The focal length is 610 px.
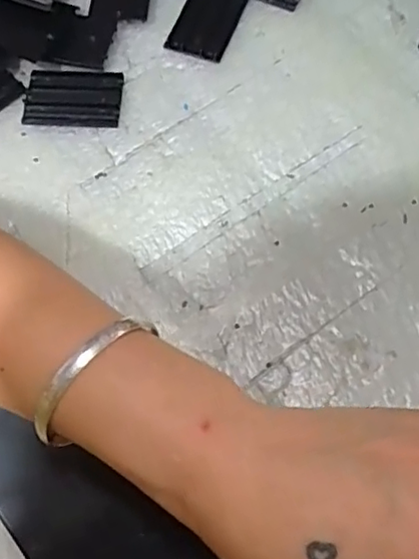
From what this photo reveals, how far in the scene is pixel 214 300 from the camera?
1.008ft

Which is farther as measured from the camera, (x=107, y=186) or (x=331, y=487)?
(x=107, y=186)

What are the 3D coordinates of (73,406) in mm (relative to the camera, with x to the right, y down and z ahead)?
(-44, 41, 199)

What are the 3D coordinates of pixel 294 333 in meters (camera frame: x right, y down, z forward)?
(0.041, 0.026, 0.300)

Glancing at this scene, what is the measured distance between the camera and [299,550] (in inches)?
6.85

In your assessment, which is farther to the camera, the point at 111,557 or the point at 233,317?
the point at 233,317

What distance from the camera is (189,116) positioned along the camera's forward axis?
1.141 ft

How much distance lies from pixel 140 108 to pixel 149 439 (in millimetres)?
213

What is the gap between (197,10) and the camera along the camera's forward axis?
0.373 m

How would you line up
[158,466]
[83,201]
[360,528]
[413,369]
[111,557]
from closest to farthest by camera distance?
[360,528] → [158,466] → [111,557] → [413,369] → [83,201]

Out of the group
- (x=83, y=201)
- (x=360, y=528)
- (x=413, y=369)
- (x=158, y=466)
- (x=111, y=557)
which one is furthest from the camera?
(x=83, y=201)

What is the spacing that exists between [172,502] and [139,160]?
0.655 ft

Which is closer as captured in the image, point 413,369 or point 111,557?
point 111,557

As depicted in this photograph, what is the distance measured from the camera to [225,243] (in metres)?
0.319

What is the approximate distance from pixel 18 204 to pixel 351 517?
0.234 meters

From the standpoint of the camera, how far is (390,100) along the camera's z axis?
350 mm

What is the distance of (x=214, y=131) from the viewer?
0.344 meters

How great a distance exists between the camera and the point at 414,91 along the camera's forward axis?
354 mm

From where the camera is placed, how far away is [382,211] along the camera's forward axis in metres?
0.326

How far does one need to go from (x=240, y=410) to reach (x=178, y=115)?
0.661 feet

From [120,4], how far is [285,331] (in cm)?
22.6

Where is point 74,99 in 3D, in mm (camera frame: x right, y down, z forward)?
(-77, -103, 346)

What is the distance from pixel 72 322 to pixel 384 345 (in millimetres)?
160
